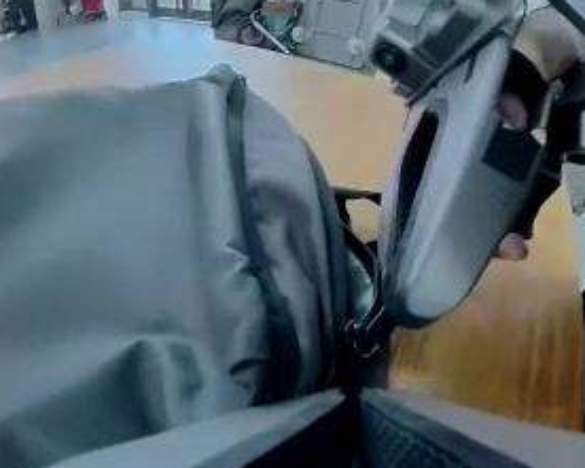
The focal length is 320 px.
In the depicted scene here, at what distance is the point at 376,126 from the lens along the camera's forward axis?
393 mm

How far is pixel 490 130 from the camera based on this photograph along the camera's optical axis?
85 mm

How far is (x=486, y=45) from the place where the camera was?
0.090 metres

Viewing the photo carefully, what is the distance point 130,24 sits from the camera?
3.421m

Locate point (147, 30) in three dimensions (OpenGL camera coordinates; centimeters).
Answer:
(-164.3, 218.4, -308.4)

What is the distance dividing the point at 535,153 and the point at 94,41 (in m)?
3.926

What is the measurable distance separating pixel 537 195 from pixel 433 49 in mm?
88

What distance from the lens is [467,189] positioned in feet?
0.293

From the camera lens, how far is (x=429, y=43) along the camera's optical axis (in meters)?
0.112

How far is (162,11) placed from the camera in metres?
3.627

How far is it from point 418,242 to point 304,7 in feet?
9.470

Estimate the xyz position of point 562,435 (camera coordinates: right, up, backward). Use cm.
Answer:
(6.5, -5.1, -5.4)

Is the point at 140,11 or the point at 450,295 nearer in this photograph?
the point at 450,295

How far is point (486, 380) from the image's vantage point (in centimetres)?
14.8

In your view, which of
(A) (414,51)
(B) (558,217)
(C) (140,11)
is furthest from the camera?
(C) (140,11)

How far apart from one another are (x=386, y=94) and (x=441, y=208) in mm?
471

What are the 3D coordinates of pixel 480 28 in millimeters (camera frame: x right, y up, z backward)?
(64, 75, -90)

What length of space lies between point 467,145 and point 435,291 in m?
0.049

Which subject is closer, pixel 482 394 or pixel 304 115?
pixel 482 394

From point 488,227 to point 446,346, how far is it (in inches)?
4.07

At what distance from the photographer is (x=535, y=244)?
229 mm

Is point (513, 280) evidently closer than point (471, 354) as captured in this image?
No

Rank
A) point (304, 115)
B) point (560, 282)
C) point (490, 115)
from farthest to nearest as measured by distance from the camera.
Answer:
1. point (304, 115)
2. point (560, 282)
3. point (490, 115)
